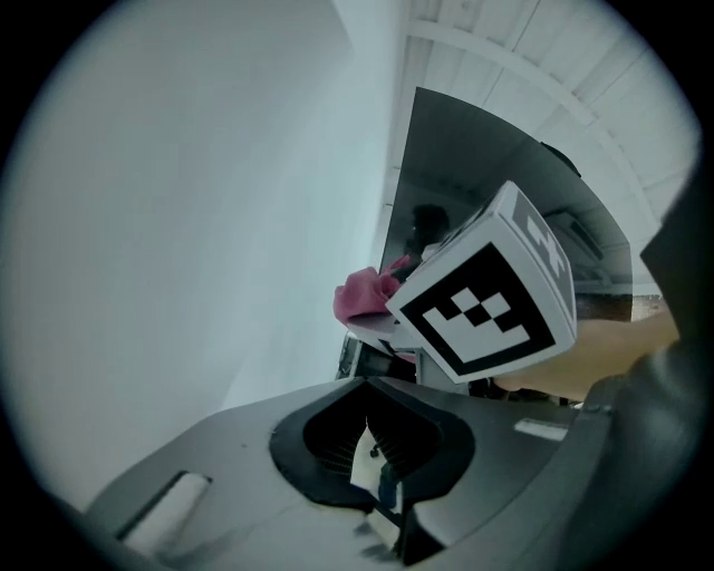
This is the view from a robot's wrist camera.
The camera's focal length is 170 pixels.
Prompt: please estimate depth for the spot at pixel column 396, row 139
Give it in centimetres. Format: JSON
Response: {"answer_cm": 150.0}

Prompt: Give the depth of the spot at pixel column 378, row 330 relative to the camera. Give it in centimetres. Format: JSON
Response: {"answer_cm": 14.2}

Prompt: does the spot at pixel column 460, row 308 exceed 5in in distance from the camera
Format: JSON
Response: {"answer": false}

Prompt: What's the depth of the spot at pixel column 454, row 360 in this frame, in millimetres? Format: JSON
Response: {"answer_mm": 88}

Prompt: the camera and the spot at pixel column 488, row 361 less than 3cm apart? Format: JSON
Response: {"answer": false}

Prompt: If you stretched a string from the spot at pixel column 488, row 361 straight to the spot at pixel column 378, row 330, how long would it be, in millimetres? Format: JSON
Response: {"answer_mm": 86}

